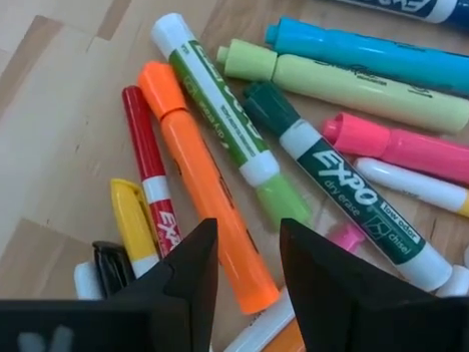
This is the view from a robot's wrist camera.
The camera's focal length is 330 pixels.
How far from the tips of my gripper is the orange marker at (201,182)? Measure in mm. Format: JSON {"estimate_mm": 44}
